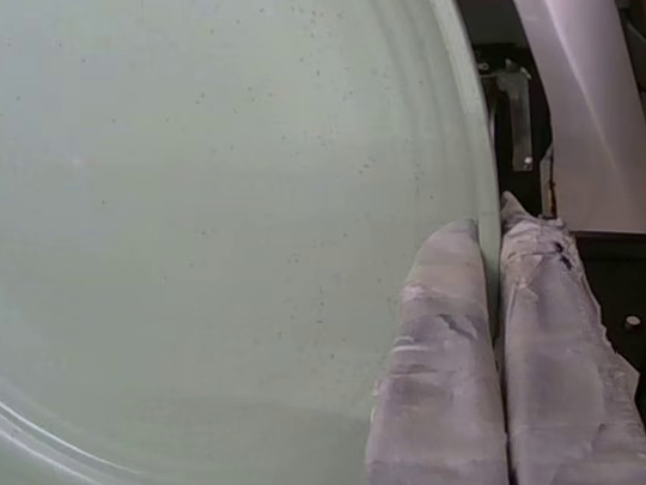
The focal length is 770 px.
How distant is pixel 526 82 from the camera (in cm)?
73.7

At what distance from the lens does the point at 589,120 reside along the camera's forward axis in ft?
2.360

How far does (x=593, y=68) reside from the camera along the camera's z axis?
70.7 centimetres

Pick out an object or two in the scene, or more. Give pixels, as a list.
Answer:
- dish (55, 193)

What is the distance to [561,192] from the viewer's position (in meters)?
0.771
